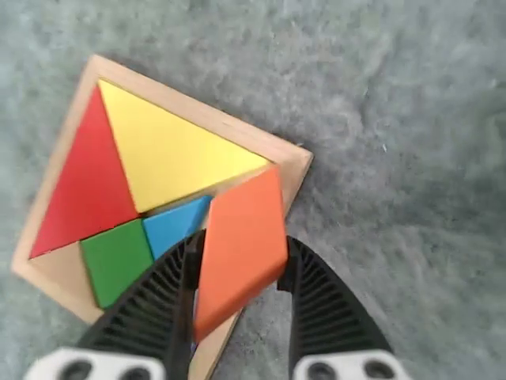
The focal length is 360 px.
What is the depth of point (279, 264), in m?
0.112
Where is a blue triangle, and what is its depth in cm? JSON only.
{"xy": [175, 226], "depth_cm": 16.5}
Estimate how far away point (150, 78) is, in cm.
18.0
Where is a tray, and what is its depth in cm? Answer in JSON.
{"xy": [296, 169], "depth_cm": 15.0}
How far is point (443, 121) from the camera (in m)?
0.143
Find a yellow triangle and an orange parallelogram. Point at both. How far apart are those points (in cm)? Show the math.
Yellow triangle: at (169, 153), depth ≈ 16.7 cm
Orange parallelogram: at (238, 237), depth ≈ 11.7 cm
Difference across the image ≈ 4.8 cm
Depth difference = 16.7 − 11.7 = 5.0 cm
Distance = √(difference across the image² + depth difference²) = √(4.8² + 5.0²) = 6.9 cm
